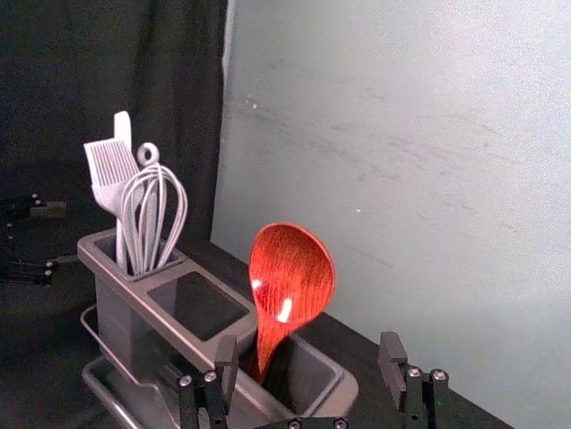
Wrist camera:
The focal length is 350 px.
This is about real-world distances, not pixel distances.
The estimated distance from the spot at (184, 313) to the spot at (19, 337) is 262 mm.
The camera is separated from the spot at (488, 240) by 638 mm.
The spot at (116, 252) lies at roughly 288 mm from the camera.
In camera coordinates, the spot at (480, 179) has a depth of 620 mm.
